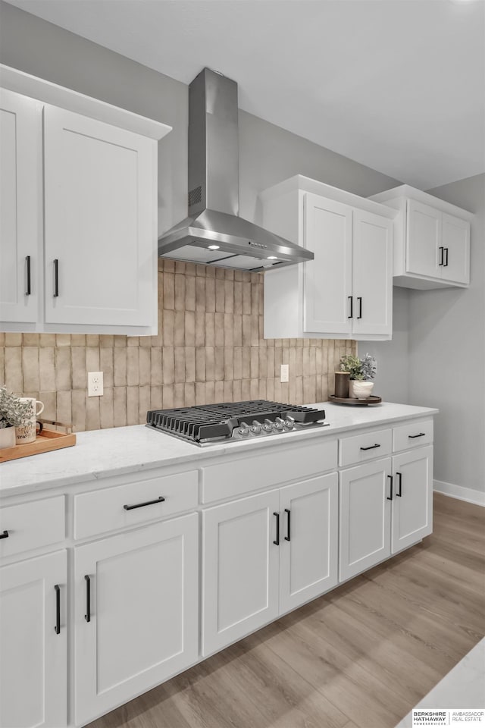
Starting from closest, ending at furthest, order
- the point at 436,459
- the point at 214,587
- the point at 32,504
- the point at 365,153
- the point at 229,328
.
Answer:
the point at 32,504
the point at 214,587
the point at 229,328
the point at 365,153
the point at 436,459

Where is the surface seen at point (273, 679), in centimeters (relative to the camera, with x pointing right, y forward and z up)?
(13, 177, -130)

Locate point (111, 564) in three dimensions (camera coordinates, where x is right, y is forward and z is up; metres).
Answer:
(-0.46, 1.50, -0.70)

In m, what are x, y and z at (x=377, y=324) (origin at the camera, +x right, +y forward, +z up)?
(0.96, 3.04, 0.28)

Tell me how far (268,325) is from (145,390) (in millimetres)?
931

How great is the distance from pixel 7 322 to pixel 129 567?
100 centimetres

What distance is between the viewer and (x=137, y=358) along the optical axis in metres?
2.26

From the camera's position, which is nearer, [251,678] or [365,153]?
[251,678]

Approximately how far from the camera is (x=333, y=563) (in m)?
2.26

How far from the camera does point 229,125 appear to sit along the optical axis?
8.01 feet

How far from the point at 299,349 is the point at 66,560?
207 cm

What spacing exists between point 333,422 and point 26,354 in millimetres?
1575

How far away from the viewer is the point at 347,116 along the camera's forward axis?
2795mm

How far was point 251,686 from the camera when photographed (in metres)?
1.72

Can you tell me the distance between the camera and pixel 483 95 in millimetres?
2604

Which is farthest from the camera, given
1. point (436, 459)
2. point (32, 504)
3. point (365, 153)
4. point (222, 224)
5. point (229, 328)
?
point (436, 459)

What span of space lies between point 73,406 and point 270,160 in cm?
202

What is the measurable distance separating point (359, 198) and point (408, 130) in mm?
653

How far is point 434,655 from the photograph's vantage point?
75.3 inches

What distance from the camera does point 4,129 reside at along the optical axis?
1546 millimetres

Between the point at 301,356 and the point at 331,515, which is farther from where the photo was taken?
the point at 301,356

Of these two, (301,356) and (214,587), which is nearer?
(214,587)

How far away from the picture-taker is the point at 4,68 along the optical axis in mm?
1518
